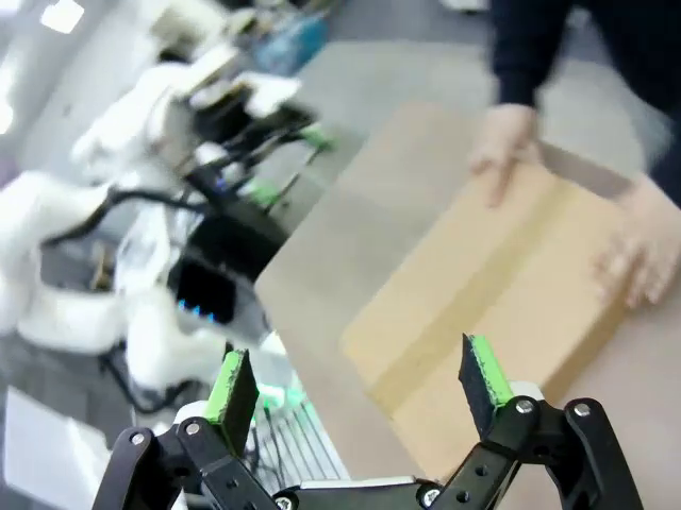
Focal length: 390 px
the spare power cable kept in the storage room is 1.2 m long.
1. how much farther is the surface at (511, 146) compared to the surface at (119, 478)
37.1 cm.
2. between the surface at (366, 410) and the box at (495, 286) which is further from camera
The surface at (366, 410).
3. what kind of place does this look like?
it looks like an indoor lab or workshop with robot arms around.
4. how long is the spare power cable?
the spare power cable is 1.2 m long.
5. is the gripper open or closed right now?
the gripper is open, with its two fingers spread apart.
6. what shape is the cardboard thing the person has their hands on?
it's a rectangular box shape.
